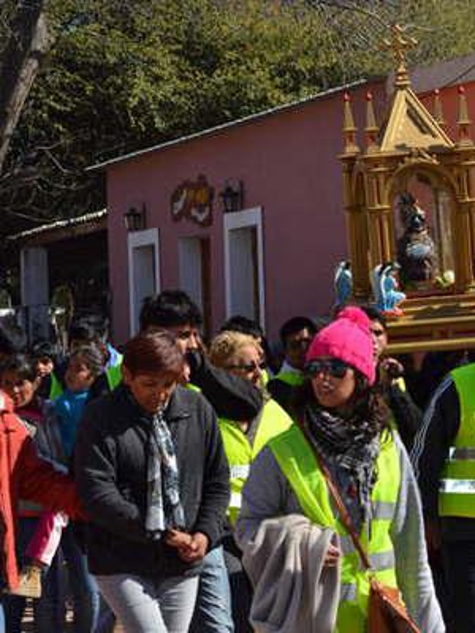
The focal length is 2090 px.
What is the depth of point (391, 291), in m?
13.648
